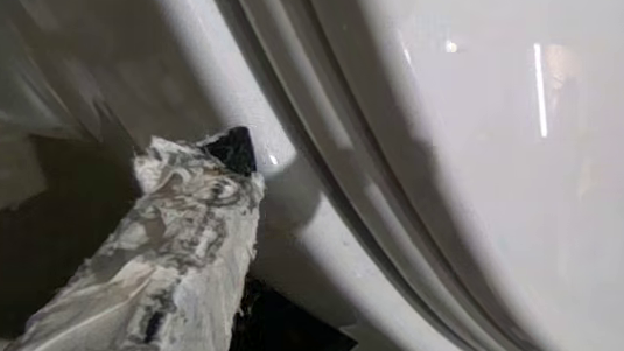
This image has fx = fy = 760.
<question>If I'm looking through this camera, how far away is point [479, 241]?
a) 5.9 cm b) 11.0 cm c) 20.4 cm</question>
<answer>c) 20.4 cm</answer>
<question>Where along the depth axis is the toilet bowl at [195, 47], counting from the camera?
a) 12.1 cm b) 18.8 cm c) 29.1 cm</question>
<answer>b) 18.8 cm</answer>
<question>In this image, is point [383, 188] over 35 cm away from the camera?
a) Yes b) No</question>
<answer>b) No</answer>
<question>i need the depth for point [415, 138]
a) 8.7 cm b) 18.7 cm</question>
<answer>b) 18.7 cm</answer>
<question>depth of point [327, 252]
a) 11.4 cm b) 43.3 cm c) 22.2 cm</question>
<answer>c) 22.2 cm</answer>
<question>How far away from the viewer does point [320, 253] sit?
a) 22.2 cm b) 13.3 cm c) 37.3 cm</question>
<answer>a) 22.2 cm</answer>
